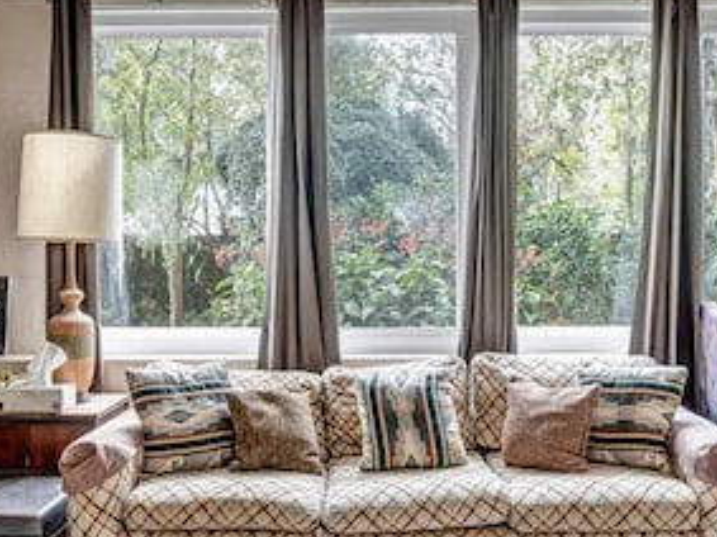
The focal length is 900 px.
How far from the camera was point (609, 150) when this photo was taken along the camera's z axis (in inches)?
166

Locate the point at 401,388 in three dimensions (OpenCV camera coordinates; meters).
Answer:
(0.17, 0.47, 3.52)

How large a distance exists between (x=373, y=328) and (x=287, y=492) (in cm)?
128

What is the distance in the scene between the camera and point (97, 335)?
4076 millimetres

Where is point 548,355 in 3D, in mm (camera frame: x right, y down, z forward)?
(851, 390, 3977)

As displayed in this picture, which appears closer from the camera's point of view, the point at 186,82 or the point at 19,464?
the point at 19,464

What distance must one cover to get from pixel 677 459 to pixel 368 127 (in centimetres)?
203

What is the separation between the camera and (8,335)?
13.8 ft

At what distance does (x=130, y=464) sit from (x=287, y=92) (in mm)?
1774

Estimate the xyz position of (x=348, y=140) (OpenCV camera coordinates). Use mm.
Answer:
(-44, -607, 4259)

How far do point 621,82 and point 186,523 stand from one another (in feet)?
9.08

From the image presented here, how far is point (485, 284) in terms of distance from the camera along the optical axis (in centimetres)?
401

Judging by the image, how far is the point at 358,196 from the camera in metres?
4.26

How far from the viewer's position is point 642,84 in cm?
419

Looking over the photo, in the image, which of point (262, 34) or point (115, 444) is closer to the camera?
point (115, 444)

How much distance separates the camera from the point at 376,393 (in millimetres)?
3505

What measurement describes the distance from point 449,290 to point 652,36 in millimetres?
1486

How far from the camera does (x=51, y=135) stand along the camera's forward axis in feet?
12.1

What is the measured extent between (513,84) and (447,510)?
1956 millimetres

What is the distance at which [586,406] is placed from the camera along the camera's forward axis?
3392 mm

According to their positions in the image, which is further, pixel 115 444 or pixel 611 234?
pixel 611 234
